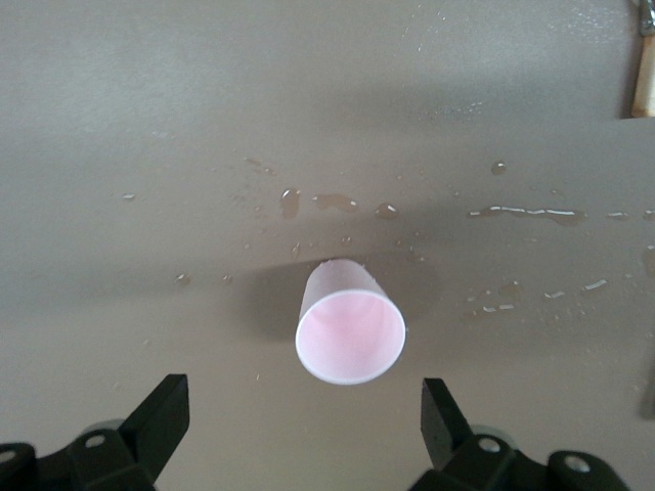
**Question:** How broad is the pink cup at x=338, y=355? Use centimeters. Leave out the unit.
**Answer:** 7.6

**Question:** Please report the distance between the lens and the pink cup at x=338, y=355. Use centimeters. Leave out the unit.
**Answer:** 31.1

